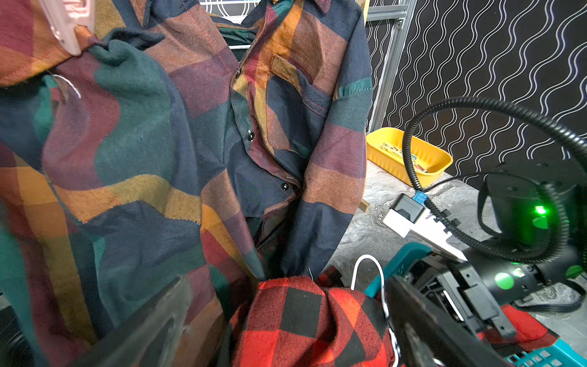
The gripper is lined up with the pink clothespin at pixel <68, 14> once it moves 127 millimetres left and 111 millimetres up.
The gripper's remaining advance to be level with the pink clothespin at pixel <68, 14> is 81 millimetres.
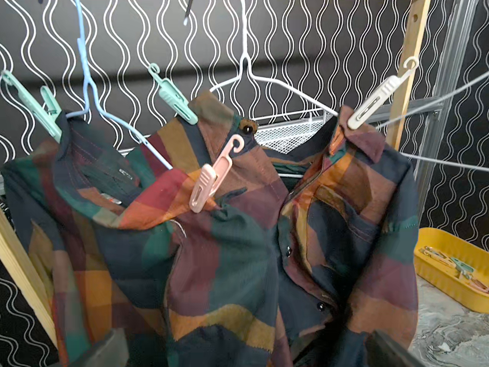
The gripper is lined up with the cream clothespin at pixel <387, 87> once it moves 136 millimetres right and 67 millimetres up.
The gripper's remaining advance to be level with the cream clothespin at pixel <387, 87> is 208 millimetres.
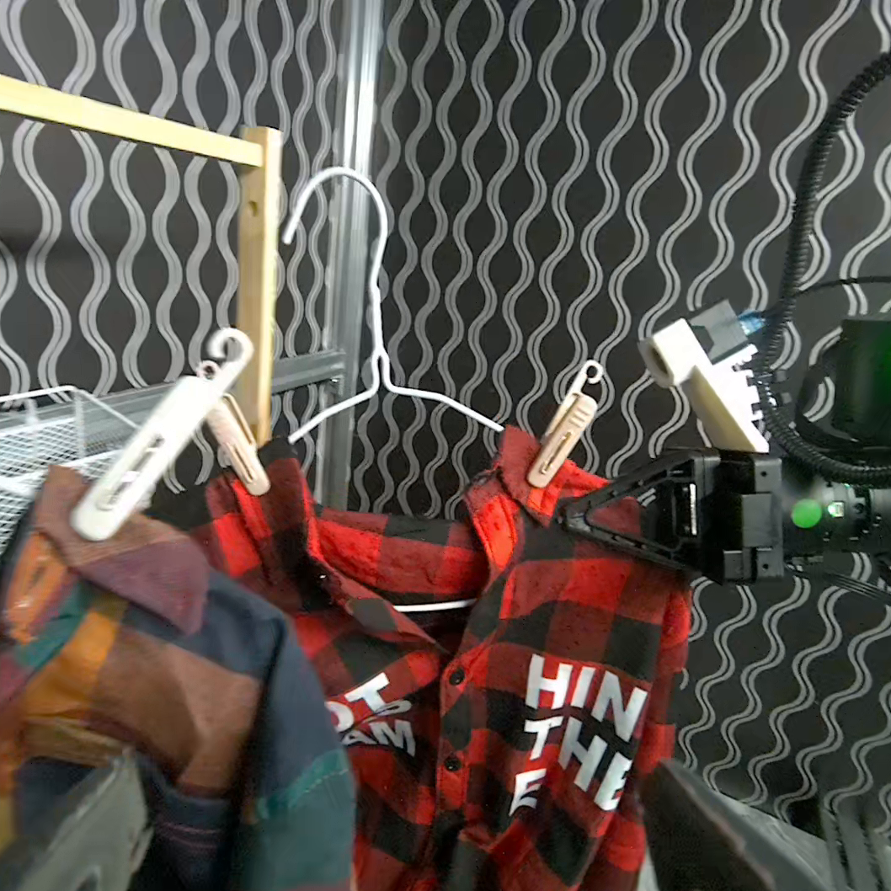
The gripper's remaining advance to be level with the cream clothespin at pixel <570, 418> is 273 millimetres.
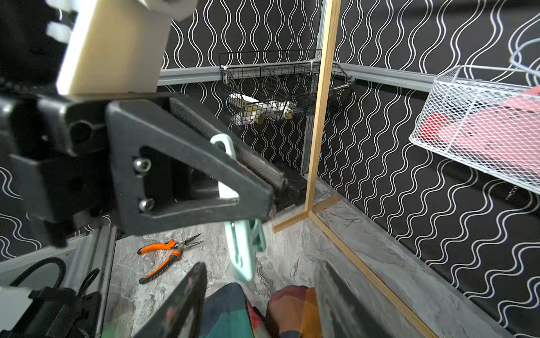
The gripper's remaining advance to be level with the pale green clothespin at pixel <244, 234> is 13 millimetres.
